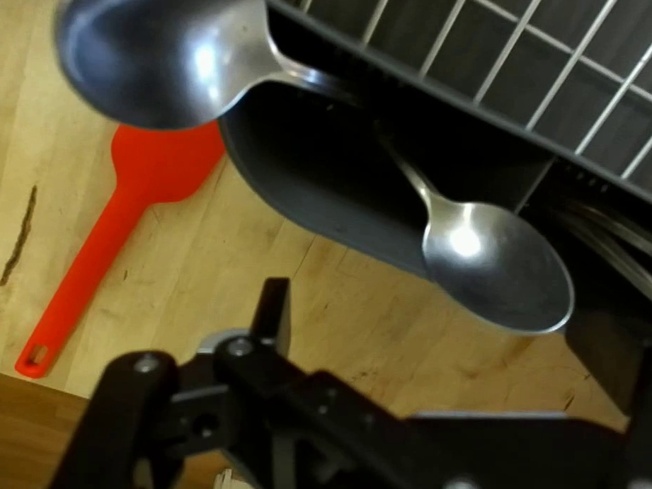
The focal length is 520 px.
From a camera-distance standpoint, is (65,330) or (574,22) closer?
(574,22)

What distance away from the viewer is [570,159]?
0.152 m

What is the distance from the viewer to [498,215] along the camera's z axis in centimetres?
16.8

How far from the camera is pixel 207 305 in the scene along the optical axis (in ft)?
1.175

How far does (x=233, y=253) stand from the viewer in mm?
339

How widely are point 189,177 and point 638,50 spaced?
24.4cm

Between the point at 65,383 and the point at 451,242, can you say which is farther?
the point at 65,383

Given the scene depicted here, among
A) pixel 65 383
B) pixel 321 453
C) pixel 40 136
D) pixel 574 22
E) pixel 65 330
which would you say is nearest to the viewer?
pixel 321 453

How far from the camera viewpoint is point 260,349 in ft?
0.380

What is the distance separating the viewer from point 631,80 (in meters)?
0.250

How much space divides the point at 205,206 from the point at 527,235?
21.2cm

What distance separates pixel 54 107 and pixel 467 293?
25.3 centimetres

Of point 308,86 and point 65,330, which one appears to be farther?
point 65,330

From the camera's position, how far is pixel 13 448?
169.2cm

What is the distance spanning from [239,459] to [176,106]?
7.9 cm

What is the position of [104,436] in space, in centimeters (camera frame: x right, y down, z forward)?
(-3.7, 3.2, 8.8)

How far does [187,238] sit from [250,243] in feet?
0.133

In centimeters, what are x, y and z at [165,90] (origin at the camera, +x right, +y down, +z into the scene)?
(-3.4, -3.3, 11.0)

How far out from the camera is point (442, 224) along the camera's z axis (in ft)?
0.566

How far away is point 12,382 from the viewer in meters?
1.562

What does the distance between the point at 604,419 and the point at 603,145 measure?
25.8 cm

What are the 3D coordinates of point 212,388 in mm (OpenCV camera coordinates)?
(-24, 31, 112)

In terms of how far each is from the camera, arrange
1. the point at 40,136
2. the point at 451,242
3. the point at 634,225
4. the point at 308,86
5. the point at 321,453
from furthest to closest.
the point at 40,136, the point at 634,225, the point at 451,242, the point at 308,86, the point at 321,453
